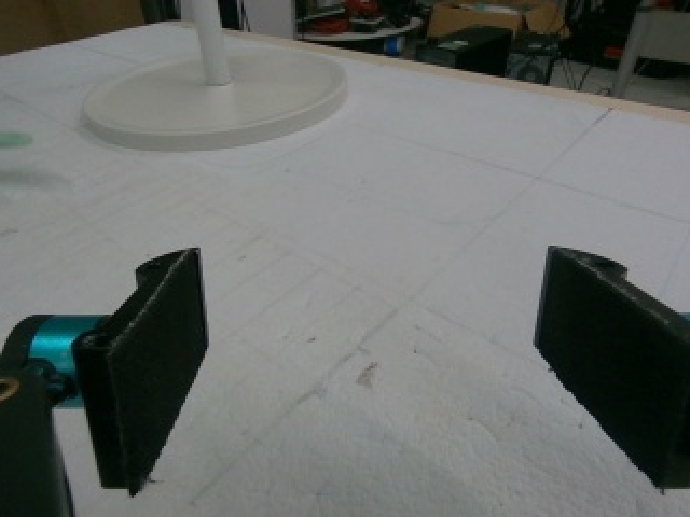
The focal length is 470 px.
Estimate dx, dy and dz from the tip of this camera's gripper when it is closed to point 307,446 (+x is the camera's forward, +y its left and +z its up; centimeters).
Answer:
(2.2, 1.4, -4.8)

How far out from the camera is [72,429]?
13.1 centimetres

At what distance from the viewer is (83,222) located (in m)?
0.234

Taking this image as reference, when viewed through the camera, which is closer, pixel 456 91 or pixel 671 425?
pixel 671 425

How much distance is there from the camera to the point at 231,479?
0.416ft

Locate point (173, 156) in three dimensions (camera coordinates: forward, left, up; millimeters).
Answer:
(296, 110, 66)

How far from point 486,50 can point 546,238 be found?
1631 mm

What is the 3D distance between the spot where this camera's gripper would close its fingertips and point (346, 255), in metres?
0.095

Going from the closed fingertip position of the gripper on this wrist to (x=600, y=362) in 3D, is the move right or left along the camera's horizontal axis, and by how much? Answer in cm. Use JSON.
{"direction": "right", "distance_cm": 4.2}

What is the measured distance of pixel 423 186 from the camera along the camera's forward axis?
0.256m

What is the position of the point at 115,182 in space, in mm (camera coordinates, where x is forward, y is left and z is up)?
(269, 135, 45)

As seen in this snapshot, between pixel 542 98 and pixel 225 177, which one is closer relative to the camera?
pixel 225 177

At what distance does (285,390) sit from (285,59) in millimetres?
362

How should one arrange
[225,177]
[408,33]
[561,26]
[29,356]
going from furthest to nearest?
[408,33] > [561,26] > [225,177] > [29,356]

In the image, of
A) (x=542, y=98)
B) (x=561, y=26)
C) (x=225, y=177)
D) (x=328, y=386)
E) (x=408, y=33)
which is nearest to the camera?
(x=328, y=386)

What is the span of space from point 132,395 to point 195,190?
20.7 cm

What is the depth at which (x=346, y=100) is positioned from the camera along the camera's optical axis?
0.370m

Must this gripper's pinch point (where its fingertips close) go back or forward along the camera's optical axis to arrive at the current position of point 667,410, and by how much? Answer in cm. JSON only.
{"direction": "back", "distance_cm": 4.2}

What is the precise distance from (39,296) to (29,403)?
0.161m

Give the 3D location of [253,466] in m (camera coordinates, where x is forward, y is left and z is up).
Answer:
(0.130, 0.026, -0.058)

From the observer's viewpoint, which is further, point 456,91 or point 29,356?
point 456,91

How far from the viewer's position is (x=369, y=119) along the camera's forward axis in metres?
0.336

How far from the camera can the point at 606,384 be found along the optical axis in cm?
8.3

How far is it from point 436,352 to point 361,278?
0.155 ft

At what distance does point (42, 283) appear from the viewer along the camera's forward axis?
0.196m

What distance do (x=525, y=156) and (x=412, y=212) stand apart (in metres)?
0.095

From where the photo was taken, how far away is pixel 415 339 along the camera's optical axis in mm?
167
